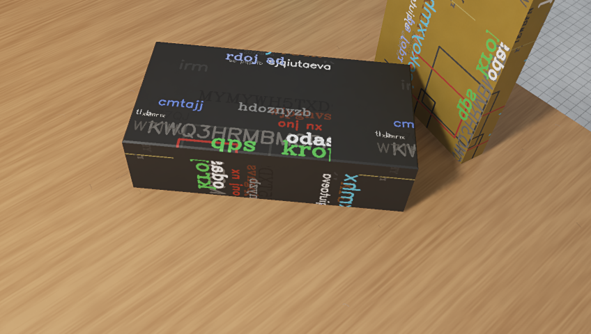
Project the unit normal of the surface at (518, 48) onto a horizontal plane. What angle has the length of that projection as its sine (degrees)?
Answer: approximately 90 deg
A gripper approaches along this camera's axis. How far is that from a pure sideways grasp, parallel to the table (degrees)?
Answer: approximately 51 deg
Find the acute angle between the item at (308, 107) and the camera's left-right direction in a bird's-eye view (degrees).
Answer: approximately 4 deg
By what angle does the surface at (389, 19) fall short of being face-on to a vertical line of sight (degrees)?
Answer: approximately 90 deg
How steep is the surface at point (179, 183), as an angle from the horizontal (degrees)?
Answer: approximately 90 deg
